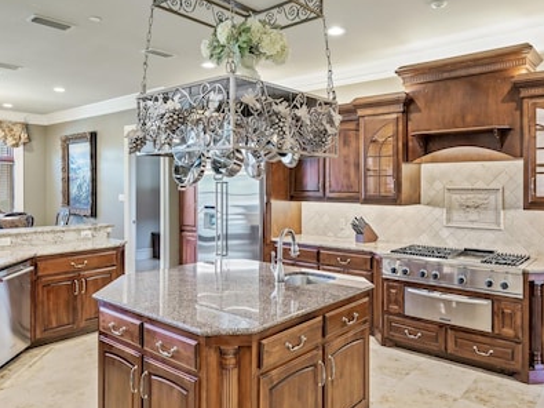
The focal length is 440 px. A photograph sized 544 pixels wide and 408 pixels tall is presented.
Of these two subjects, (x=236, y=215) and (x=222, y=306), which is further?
(x=236, y=215)

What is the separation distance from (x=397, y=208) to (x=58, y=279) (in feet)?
11.3

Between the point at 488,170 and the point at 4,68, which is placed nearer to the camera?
the point at 488,170

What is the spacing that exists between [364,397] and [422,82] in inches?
113

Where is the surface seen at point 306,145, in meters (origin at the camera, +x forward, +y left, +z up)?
(2.70, -0.21, 0.36)

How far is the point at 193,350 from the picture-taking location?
204 cm

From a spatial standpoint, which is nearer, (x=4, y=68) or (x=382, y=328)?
(x=382, y=328)

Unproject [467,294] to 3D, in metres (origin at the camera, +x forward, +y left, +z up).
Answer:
(3.62, -1.61, -0.74)

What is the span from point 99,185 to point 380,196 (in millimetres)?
5020

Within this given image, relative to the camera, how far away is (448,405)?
305cm

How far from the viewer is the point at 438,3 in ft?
10.5

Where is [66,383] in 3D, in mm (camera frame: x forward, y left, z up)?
(3475, 1552, -1360)

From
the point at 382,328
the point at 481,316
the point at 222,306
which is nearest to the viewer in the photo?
the point at 222,306

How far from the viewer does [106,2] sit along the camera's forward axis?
3258 mm

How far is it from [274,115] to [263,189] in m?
2.82

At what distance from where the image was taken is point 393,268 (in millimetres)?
4054

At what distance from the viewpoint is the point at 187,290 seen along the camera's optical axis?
2.64m

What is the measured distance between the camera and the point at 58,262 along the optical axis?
419 cm

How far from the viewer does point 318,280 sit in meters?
3.02

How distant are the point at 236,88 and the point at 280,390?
4.90 feet

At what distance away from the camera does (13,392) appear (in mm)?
3334

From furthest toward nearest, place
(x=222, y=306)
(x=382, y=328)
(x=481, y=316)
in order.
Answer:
(x=382, y=328) > (x=481, y=316) > (x=222, y=306)

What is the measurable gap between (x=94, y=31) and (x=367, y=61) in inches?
107
